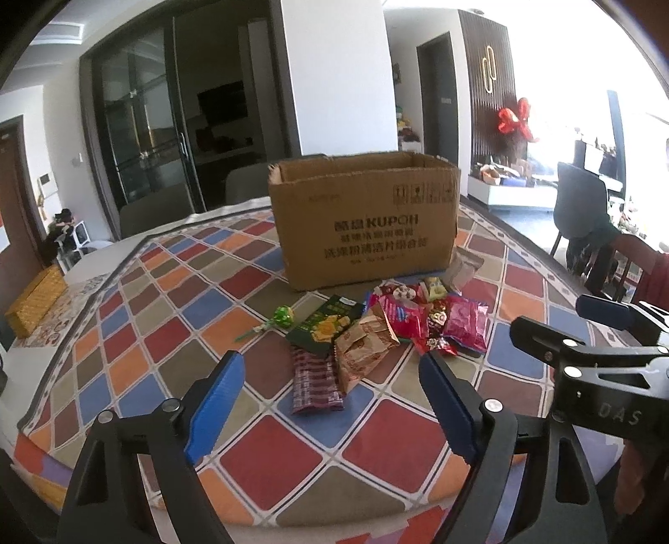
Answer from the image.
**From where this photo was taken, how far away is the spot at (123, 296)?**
40 cm

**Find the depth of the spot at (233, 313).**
32 cm

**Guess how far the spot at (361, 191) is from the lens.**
27 cm

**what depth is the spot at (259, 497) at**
14 cm

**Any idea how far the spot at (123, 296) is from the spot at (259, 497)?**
47 cm

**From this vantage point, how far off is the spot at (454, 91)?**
203 cm

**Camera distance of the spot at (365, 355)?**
20 cm

